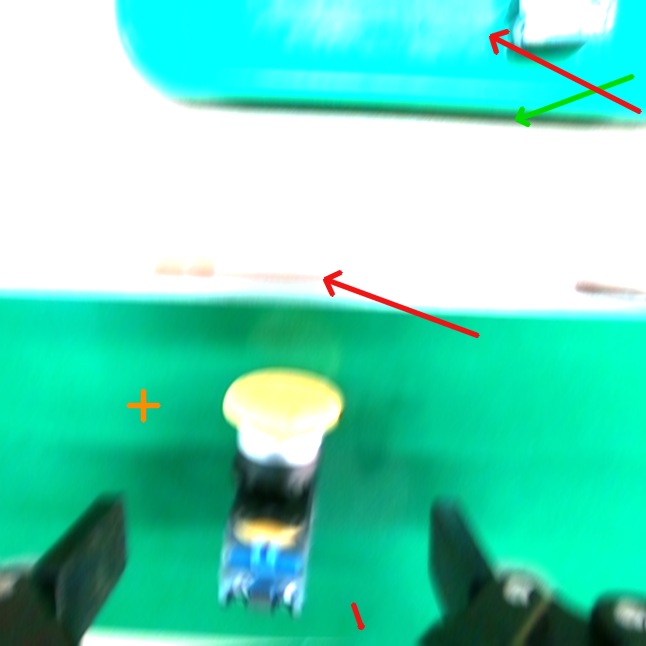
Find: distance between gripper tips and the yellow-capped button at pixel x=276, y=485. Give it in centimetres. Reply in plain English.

The yellow-capped button at pixel x=276, y=485 is 1 centimetre away.

